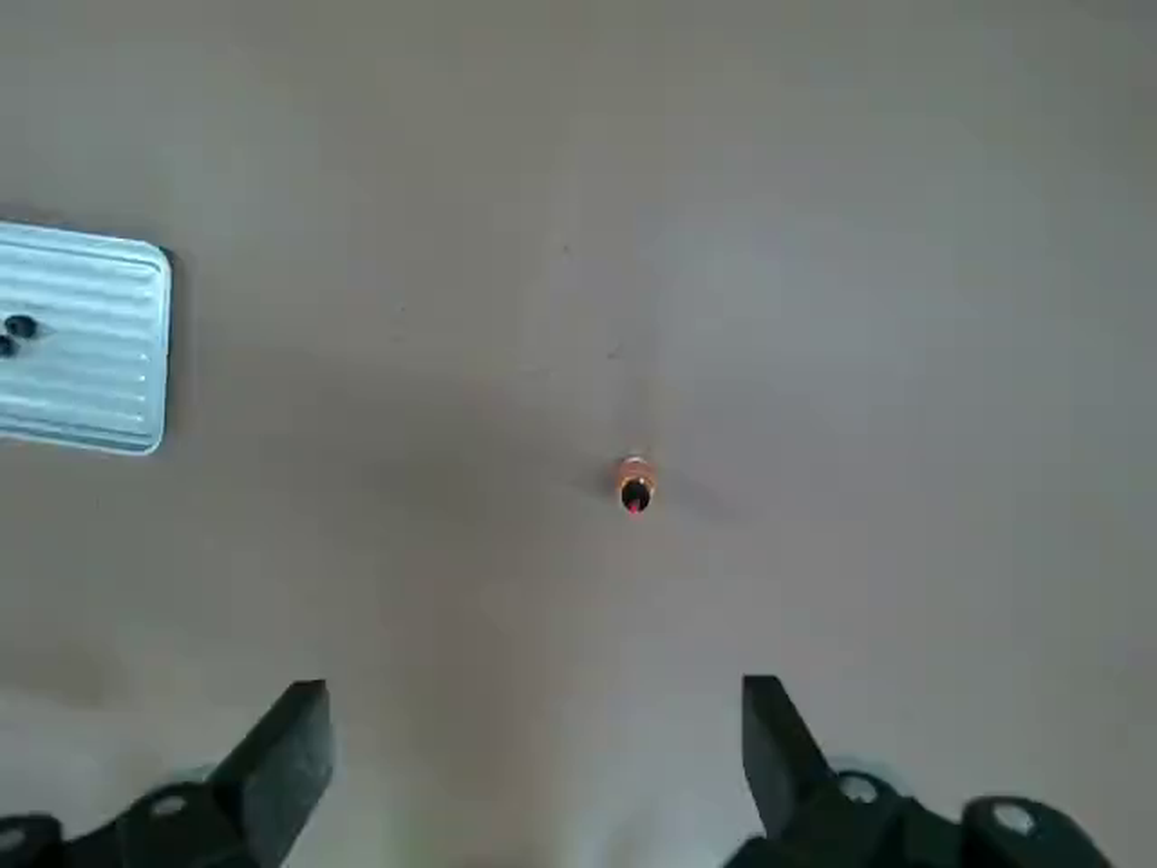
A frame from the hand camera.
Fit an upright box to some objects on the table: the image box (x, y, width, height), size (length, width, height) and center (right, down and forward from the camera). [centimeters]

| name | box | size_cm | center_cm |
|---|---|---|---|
| small orange cylinder | [616, 456, 40, 59] | [3.0, 2.8, 9.1] | [4.8, 4.1, 59.2] |

